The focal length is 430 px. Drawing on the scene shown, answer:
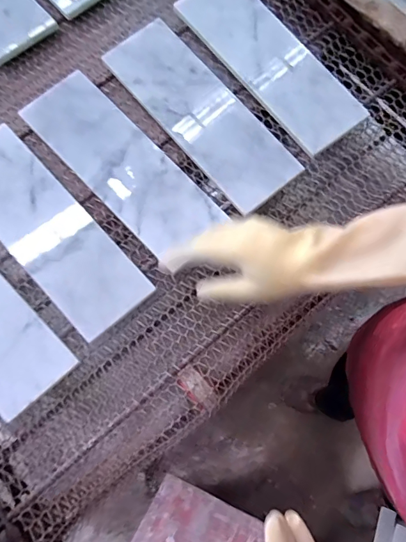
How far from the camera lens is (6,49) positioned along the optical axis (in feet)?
2.368

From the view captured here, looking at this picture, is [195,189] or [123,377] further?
[195,189]

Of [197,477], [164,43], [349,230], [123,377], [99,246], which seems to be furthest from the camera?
[197,477]

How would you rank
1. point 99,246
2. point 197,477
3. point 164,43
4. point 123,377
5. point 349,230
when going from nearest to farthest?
point 349,230
point 123,377
point 99,246
point 164,43
point 197,477

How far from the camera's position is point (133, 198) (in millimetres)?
606

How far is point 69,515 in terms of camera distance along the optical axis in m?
0.491

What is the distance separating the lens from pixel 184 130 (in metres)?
0.638

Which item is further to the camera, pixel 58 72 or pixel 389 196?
pixel 58 72

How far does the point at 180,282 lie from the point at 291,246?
0.193m

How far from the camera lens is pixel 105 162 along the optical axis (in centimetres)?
62.6

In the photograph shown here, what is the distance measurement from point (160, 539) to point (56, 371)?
66.1 cm

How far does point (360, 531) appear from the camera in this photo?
3.538ft

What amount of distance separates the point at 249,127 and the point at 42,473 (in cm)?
51.7

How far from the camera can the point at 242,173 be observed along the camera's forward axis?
60.8 centimetres

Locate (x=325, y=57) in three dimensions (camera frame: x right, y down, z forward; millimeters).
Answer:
(190, -315, 701)

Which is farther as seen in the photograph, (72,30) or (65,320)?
(72,30)

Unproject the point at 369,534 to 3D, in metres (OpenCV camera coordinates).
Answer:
(0.463, 0.732, 1.073)

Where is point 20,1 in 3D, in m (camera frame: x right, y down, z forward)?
(-0.264, -0.389, 0.748)

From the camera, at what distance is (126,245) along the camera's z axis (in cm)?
59.7

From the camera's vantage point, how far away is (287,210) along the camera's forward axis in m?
0.592

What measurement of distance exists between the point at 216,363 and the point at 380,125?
403mm

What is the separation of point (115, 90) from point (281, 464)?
0.984 metres

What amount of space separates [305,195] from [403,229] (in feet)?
0.706
